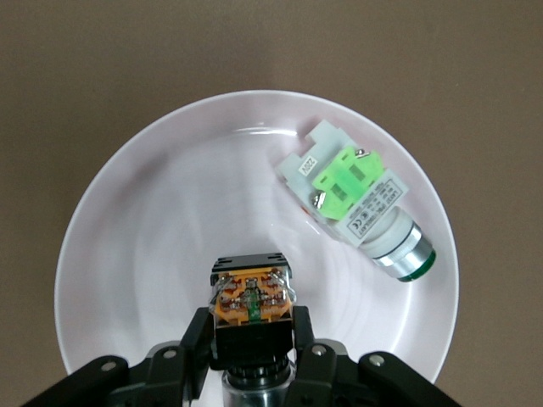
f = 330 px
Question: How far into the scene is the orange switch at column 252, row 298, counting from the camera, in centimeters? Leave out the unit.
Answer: 13.8

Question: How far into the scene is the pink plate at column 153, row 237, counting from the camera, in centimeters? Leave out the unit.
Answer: 15.4

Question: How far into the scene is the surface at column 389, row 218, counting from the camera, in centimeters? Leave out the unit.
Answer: 14.8

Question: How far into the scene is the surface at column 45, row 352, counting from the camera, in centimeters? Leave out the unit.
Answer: 15.2

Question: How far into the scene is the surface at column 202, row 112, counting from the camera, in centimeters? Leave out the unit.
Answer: 14.6

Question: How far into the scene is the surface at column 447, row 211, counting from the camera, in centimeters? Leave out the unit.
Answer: 18.1

